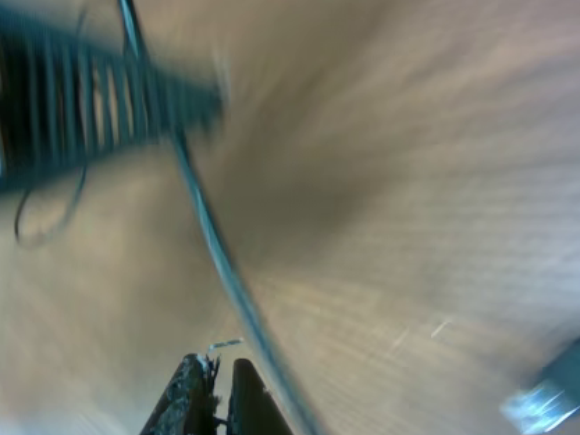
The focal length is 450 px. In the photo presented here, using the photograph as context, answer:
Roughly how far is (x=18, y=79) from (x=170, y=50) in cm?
31.8

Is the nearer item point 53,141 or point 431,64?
point 53,141

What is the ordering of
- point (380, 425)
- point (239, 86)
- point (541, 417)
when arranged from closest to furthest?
point (541, 417)
point (380, 425)
point (239, 86)

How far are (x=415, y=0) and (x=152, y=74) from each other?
16.3cm

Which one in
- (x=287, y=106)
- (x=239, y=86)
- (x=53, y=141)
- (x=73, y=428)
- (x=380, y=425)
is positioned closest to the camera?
(x=53, y=141)

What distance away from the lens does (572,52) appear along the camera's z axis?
18.4cm

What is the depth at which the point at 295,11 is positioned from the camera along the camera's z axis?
0.969ft

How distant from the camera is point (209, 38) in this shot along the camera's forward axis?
362mm

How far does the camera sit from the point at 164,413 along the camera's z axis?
66 millimetres

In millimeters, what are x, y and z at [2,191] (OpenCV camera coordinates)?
(-78, -7, 113)

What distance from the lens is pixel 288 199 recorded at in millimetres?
271

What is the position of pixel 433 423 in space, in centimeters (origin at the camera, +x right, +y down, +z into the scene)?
(5.8, 8.5, 19.5)

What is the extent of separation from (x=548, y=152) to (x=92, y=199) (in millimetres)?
431

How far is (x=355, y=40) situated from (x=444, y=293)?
0.476 feet

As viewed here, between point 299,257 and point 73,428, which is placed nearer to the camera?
point 299,257

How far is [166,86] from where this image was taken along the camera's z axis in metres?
0.128

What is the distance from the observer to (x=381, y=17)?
24.7 centimetres

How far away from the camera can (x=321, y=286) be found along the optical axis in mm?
245

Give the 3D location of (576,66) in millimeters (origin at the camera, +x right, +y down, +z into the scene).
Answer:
(105, -56, 183)

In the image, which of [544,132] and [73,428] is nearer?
[544,132]

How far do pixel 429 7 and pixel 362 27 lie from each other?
0.125 feet

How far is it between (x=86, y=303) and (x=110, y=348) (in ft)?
0.238

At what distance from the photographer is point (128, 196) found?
0.415 metres
